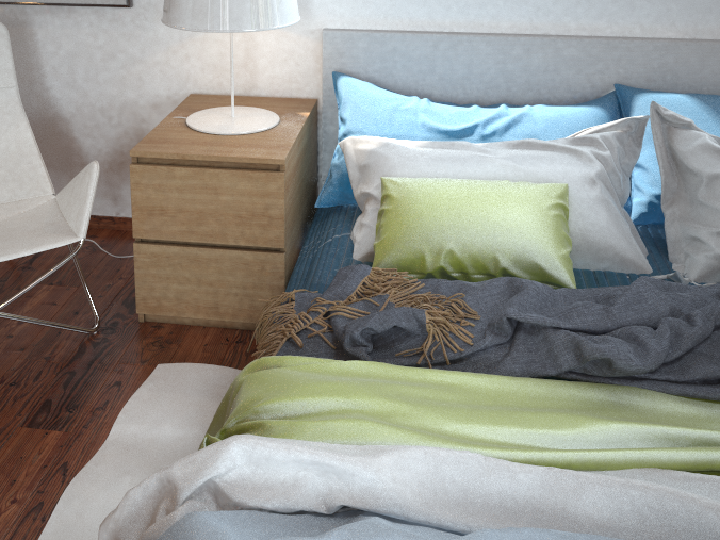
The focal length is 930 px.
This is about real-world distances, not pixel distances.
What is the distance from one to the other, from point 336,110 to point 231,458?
166 cm

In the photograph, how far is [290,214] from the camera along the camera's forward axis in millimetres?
2583

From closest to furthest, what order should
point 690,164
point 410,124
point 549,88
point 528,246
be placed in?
point 528,246, point 690,164, point 410,124, point 549,88

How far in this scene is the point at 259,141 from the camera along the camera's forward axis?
8.41 feet

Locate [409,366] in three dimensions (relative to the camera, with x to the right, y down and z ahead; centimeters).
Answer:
(9, 17, 181)

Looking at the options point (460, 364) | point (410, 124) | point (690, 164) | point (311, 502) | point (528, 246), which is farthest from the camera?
point (410, 124)

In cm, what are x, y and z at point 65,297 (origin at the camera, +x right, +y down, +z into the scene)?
(-88, 9, 281)

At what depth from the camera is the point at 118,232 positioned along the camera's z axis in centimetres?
325

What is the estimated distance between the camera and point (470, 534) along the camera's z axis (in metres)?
1.42

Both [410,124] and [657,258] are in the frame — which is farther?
[410,124]

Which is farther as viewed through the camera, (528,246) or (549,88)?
(549,88)

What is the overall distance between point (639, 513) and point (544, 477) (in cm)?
14

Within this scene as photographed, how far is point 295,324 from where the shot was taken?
203 centimetres

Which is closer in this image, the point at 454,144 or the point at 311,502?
the point at 311,502

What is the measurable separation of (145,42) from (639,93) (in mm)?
1564

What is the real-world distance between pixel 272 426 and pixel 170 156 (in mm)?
1075

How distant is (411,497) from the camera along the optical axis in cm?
150

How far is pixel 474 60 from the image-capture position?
2.85 m

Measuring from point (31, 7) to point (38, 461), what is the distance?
5.15ft

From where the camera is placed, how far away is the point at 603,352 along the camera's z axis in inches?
69.8

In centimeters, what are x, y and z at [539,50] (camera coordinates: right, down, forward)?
(55, -66, 282)

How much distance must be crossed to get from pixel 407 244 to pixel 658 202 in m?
0.80

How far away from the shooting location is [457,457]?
155 cm
